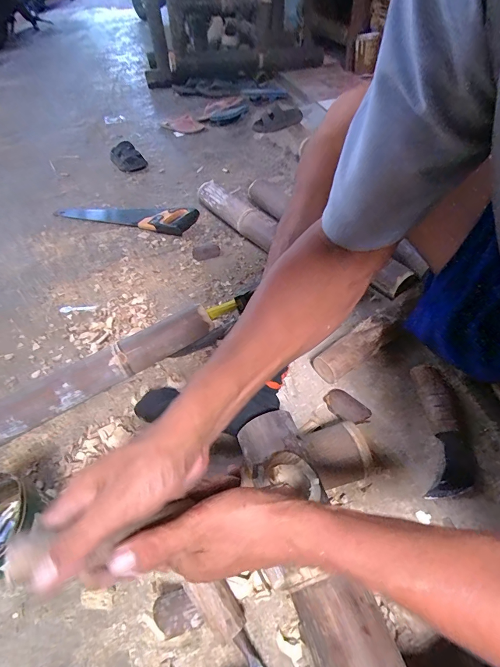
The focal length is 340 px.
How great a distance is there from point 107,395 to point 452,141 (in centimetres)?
59.7

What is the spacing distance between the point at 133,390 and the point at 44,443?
0.522 ft

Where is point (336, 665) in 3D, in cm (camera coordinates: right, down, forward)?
(7.8, 29.8, 30.6)

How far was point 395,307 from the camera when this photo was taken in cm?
63.8

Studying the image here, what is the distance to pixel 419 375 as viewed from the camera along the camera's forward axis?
549 millimetres

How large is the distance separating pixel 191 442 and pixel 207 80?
172.9 cm

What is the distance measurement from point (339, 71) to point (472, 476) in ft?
5.803

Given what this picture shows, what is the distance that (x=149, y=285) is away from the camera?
31.56 inches

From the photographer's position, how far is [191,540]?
0.239 m

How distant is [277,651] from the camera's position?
38.4cm

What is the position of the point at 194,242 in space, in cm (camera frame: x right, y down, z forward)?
(-14.7, -24.2, 90.3)

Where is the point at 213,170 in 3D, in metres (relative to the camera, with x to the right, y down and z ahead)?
(-0.123, -0.553, 1.155)

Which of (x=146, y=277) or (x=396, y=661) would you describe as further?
(x=146, y=277)

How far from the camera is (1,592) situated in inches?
16.99

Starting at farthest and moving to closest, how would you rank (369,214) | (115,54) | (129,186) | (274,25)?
(115,54), (274,25), (129,186), (369,214)

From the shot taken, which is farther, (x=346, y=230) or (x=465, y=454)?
(x=465, y=454)

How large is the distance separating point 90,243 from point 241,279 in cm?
43.1

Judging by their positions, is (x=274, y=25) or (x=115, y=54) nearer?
(x=274, y=25)

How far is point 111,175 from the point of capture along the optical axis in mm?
1075

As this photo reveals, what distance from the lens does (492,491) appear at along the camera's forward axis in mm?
478

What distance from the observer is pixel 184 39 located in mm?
1787

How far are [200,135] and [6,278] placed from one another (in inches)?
34.74

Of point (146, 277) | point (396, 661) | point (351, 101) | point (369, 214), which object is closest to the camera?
point (369, 214)
